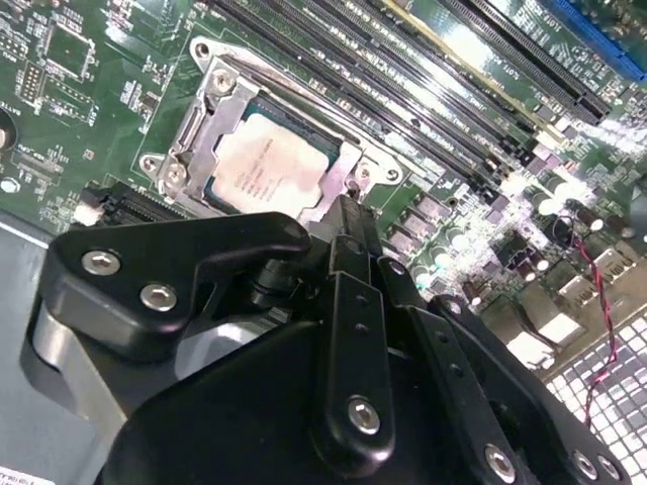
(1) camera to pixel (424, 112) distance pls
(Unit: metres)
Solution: 0.167 m, roughly.
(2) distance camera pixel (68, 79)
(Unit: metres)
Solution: Close to 0.164 m.
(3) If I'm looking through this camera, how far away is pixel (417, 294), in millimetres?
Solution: Roughly 116 mm.
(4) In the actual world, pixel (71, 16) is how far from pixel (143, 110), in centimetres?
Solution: Roughly 4.1 cm.
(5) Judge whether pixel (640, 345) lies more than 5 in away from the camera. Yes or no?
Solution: Yes.
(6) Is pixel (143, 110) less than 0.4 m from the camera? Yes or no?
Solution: Yes.
